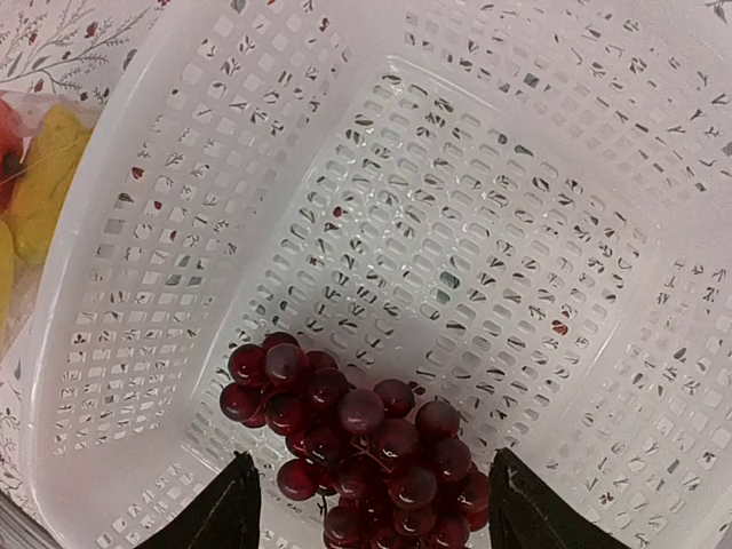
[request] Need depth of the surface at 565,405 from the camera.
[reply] 18.6 cm
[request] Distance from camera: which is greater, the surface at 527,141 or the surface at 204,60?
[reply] the surface at 527,141
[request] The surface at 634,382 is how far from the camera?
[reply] 16.8 cm
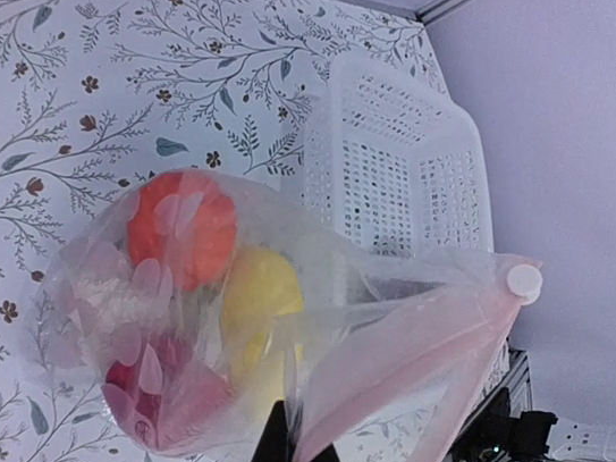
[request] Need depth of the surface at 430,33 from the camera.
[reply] 70.4 cm
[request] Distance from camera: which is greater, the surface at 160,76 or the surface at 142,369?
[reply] the surface at 160,76
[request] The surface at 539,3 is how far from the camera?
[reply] 51.9 cm
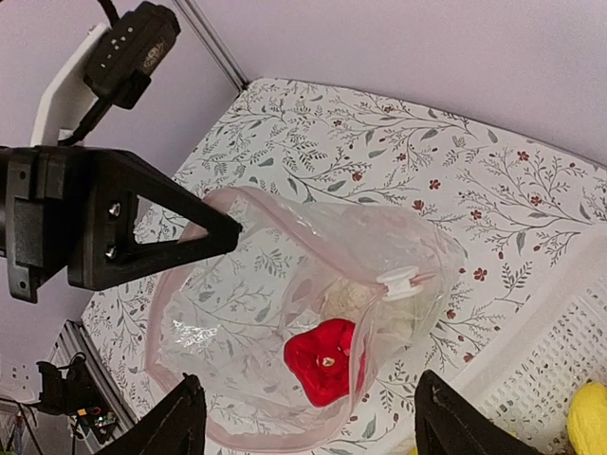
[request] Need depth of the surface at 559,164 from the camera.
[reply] 35.7 cm
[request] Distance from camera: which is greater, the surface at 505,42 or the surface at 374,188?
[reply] the surface at 374,188
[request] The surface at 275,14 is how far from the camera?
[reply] 50.3 cm
